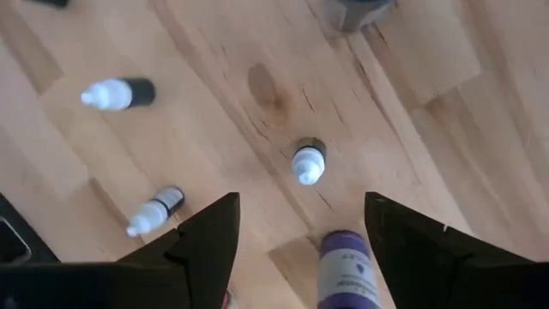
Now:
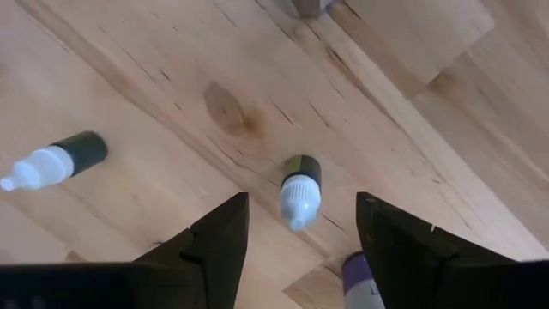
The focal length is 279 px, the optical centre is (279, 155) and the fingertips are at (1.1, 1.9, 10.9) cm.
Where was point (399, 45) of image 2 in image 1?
[409, 70]
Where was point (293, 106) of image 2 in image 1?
[317, 97]
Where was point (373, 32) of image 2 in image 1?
[392, 54]
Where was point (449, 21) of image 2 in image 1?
[449, 61]
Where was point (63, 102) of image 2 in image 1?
[130, 48]
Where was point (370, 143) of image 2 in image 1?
[369, 141]
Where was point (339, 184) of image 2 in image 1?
[337, 169]
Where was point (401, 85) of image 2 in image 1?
[404, 100]
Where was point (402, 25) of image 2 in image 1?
[415, 55]
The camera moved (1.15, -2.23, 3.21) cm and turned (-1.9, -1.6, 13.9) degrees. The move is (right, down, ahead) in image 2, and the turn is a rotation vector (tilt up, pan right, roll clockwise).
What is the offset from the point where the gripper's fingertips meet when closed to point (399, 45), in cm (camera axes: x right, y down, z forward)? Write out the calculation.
Same point in image 1: (409, 70)
Lens distortion: small
With the camera's turn undone = (409, 70) rotated by (1.9, 1.6, -13.9) degrees = (394, 28)
Disparity in y = 28 - 45 = -17 px
Pixels from centre = 28 - 155 = -127 px
Depth = (focal length * move down - pixels from centre * move ahead) / disparity = (279 * (-2.23) - (-127) * 3.21) / (-17) = (-622.17 - (-407.67)) / (-17) = -214.5 / (-17) = 12.6 cm
Right of the camera = (x - centre x) * depth / focal length = (399 - 279) * 12.6 / 279 = 5.4 cm
Down from the camera = (y - centre y) * depth / focal length = (45 - 155) * 12.6 / 279 = -5.0 cm
Offset = (right, down, depth) - fingertips = (5.4, -5.0, 12.6) - (1.1, 1.9, 10.9) = (4.3, -6.9, 1.7) cm
Is that point where the fingertips would close? no
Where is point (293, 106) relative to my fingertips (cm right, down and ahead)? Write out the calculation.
Same point in image 1: (317, 97)
Lens distortion: small
With the camera's turn undone = (317, 97) rotated by (1.9, 1.6, -13.9) degrees = (309, 79)
Disparity in y = 79 - 106 = -27 px
Pixels from centre = 79 - 155 = -76 px
Depth = (focal length * move down - pixels from centre * move ahead) / disparity = (279 * (-2.23) - (-76) * 3.21) / (-27) = (-622.17 - (-243.96)) / (-27) = -378.21 / (-27) = 14.0 cm
Right of the camera = (x - centre x) * depth / focal length = (293 - 279) * 14.0 / 279 = 0.7 cm
Down from the camera = (y - centre y) * depth / focal length = (106 - 155) * 14.0 / 279 = -2.5 cm
Offset = (right, down, depth) - fingertips = (0.7, -2.5, 14.0) - (1.1, 1.9, 10.9) = (-0.4, -4.4, 3.1) cm
Is that point where the fingertips would close? no
